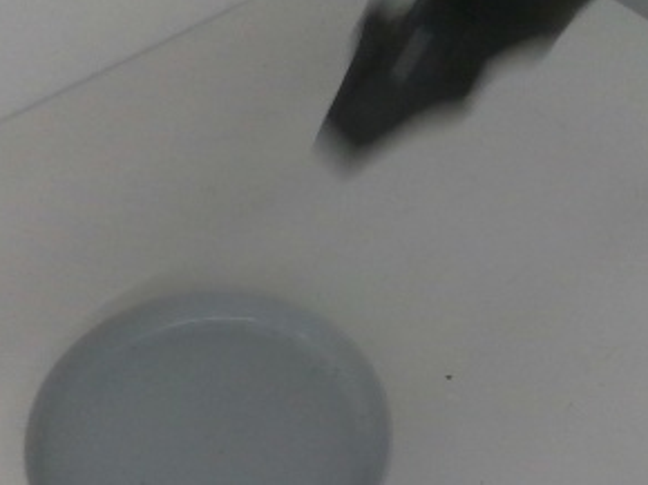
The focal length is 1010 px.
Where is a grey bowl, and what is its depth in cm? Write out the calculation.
Position in the image: (206, 443)
Edge pixels: (27, 447), (387, 447)
Span in the image = 387 - 27 = 360 px
Real span ≈ 18.9 cm
Distance from the camera = focal length * real span / span in the image = 1010 * 18.9 / 360 = 53.0 cm
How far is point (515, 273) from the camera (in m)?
0.632
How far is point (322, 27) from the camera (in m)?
0.772
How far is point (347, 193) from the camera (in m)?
0.669
